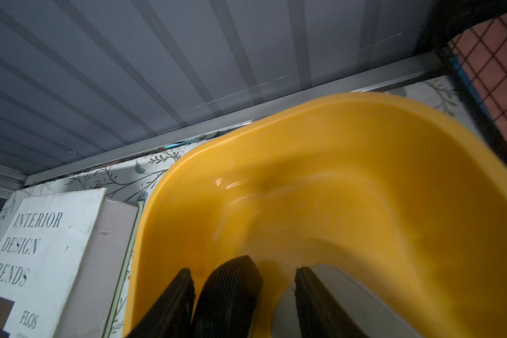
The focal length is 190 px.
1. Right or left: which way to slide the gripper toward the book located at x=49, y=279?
left
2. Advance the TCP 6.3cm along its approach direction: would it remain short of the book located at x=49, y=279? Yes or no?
no
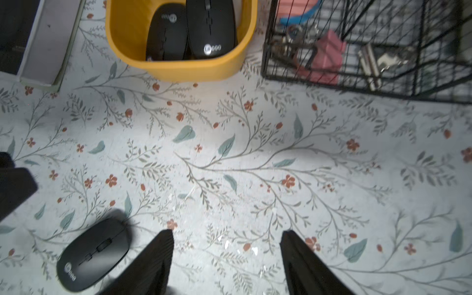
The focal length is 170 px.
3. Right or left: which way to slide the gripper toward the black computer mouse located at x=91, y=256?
left
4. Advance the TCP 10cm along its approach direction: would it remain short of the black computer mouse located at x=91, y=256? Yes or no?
no
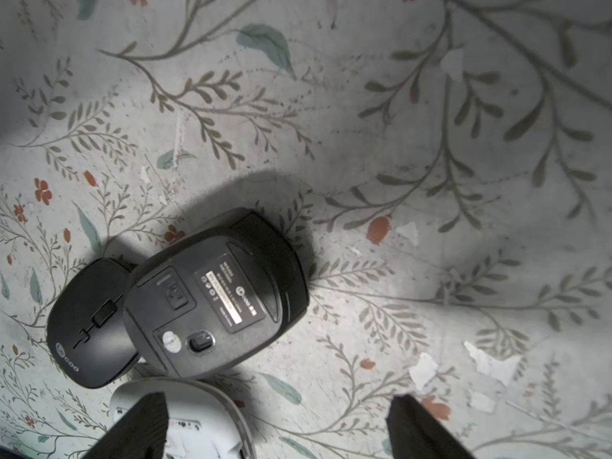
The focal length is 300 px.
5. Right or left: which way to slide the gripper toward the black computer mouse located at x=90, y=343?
left
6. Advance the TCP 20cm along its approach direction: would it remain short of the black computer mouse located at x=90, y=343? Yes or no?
no
